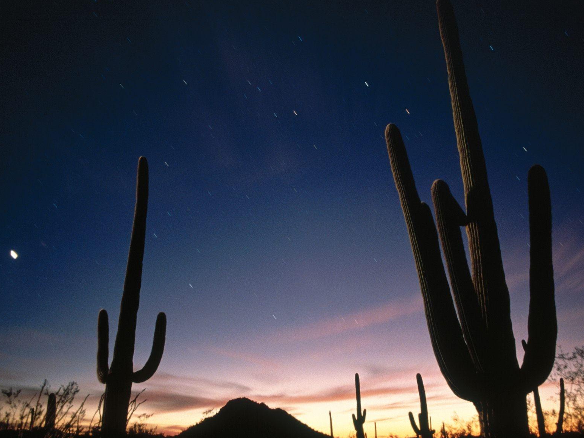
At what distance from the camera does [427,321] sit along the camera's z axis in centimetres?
539

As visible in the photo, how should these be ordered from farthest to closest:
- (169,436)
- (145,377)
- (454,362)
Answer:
(169,436), (145,377), (454,362)

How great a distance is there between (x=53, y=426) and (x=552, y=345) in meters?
6.13

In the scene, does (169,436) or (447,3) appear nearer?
(447,3)

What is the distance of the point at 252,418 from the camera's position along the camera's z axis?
30739 mm

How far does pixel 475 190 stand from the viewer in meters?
5.69

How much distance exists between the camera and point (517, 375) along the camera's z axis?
496cm

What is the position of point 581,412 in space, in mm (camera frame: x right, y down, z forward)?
(15213, 10180, 18806)

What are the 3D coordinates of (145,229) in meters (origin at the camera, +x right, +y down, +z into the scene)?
(-4.10, 0.29, 9.87)

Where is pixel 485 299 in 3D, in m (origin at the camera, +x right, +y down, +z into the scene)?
(2.80, 1.16, 5.16)

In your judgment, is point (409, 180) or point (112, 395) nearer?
point (409, 180)

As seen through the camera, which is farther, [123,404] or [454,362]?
[123,404]

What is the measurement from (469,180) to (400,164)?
3.71 ft

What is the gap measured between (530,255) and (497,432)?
100 inches

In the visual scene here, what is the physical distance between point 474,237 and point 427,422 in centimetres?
1366

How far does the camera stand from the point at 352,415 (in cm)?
1854

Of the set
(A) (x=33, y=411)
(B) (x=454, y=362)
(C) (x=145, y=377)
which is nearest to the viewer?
(A) (x=33, y=411)

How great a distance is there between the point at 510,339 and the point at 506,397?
785mm

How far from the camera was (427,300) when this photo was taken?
5.38m

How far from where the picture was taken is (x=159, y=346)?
9.48 meters

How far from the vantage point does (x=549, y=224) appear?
5.44m

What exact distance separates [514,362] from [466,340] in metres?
0.69

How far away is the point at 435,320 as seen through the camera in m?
5.19
